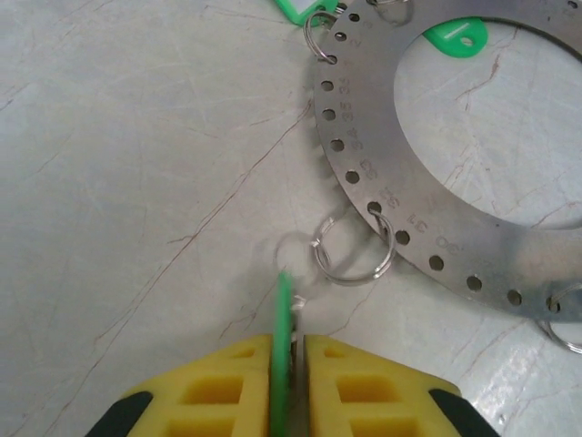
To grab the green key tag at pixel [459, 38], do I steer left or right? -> right
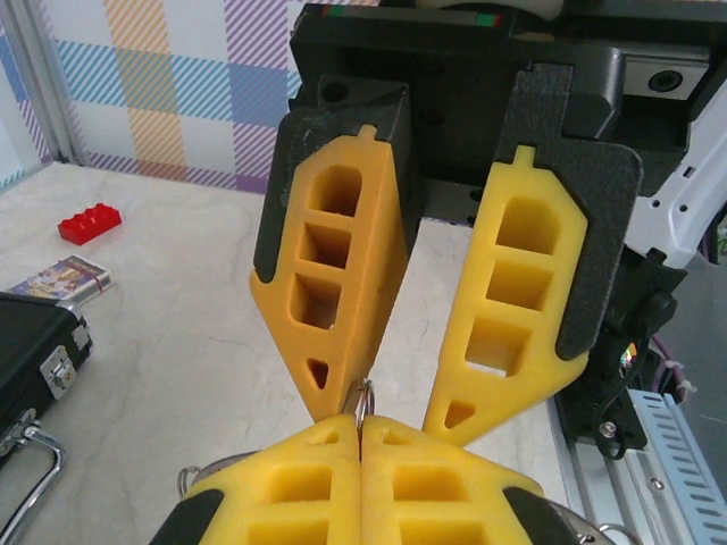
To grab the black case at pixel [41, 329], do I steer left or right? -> left
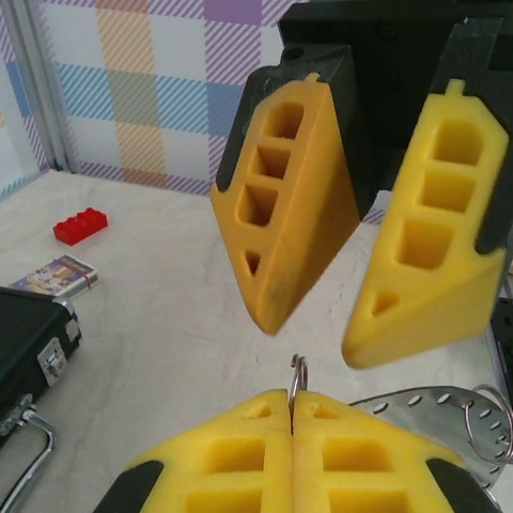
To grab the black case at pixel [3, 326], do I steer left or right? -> left
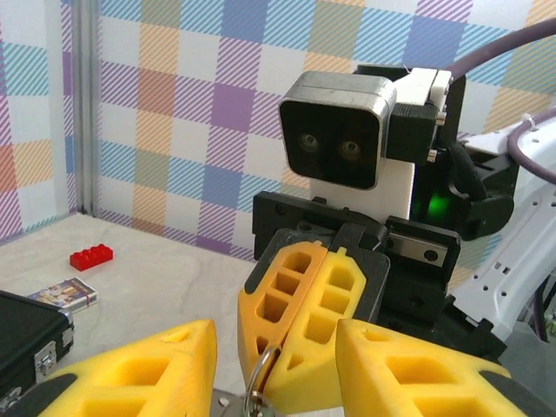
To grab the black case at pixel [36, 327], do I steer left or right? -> left
